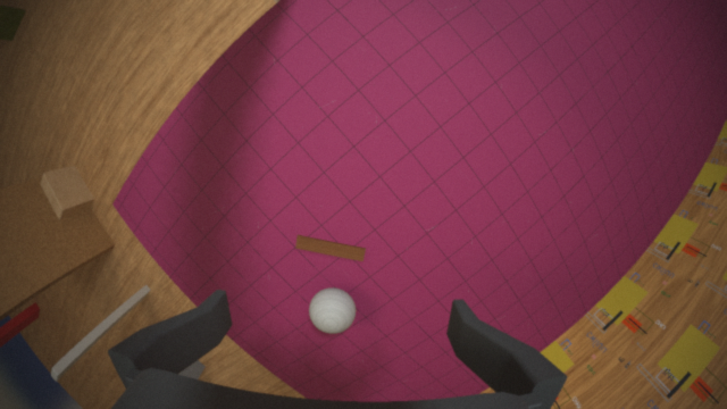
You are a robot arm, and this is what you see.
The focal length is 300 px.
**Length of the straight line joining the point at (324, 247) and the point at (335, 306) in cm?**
7.0

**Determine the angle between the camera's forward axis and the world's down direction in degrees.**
14

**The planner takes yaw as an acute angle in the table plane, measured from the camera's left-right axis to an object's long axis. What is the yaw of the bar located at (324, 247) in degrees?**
11

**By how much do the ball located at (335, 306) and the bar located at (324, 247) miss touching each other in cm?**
3.8

